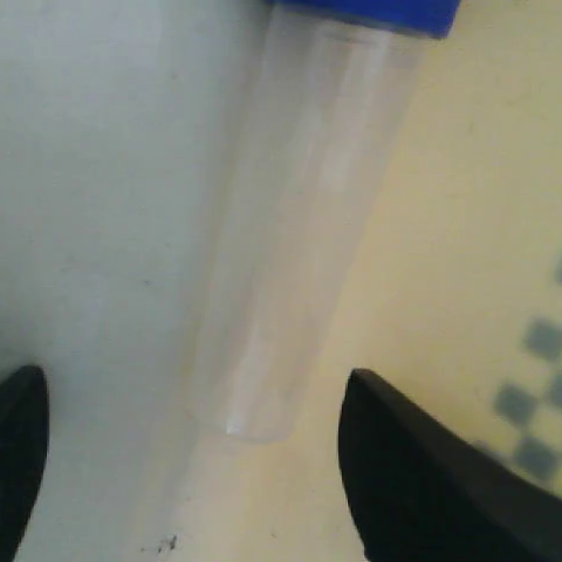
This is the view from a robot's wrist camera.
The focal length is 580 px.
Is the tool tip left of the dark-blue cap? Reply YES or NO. YES
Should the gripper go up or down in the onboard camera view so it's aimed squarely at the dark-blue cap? up
